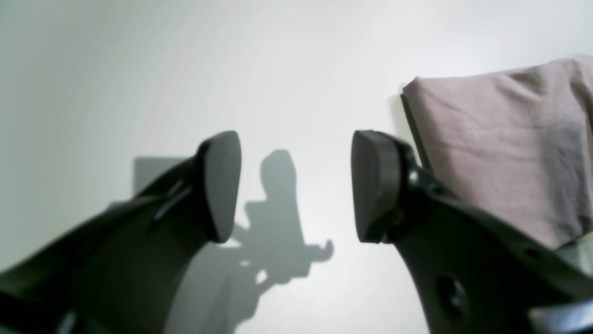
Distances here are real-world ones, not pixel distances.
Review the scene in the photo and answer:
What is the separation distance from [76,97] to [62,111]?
15 millimetres

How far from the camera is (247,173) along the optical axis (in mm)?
213

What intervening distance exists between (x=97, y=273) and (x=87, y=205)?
17.6 centimetres

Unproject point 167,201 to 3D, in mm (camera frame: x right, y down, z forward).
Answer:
(-35, 10, 72)

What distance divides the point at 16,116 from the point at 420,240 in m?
0.281

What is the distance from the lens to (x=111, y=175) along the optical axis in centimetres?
19.6

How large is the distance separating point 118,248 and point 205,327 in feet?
0.556

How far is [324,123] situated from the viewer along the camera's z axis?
227 mm

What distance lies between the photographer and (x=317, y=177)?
219mm

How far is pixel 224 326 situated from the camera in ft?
0.628

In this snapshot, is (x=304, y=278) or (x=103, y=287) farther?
(x=304, y=278)

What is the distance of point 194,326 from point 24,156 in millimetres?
175

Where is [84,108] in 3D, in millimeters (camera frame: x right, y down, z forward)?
(-163, -45, 204)

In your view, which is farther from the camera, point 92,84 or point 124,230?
point 92,84

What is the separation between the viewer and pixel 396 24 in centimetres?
25.4

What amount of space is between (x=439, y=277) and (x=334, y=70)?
0.672 feet

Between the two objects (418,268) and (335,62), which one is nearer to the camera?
(418,268)

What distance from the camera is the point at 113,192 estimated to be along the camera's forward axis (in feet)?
0.634

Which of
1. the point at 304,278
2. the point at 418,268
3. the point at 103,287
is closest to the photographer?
the point at 103,287

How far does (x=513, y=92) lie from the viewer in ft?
0.798

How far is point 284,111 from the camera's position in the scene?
0.737ft

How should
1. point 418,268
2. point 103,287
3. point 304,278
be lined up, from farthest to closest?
point 304,278 > point 418,268 > point 103,287

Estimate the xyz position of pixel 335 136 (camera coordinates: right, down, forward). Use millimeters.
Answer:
(34, -26, 227)
